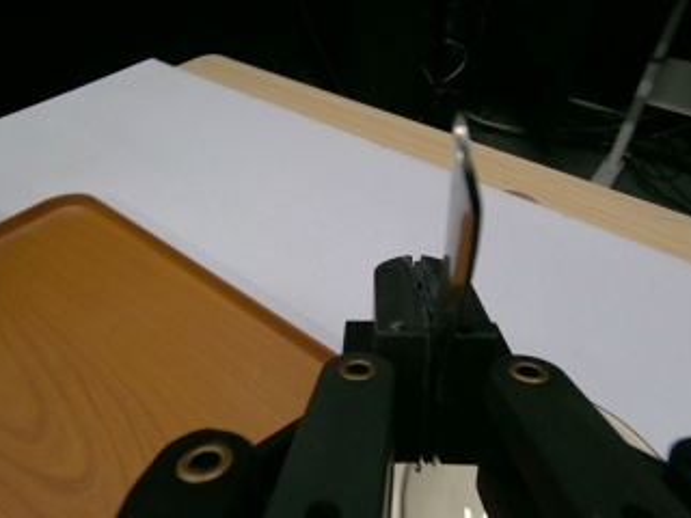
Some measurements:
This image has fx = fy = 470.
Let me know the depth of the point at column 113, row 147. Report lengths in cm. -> 52.4 centimetres.
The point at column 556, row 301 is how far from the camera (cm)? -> The camera is 34.7 centimetres from the point at column 556, row 301.
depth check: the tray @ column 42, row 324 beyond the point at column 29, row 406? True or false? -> True
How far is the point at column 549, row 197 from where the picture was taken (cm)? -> Close to 46.0 centimetres.
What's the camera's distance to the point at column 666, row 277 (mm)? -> Estimated at 358 millimetres.
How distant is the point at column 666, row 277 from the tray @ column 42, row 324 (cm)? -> Looks like 47.3 centimetres.
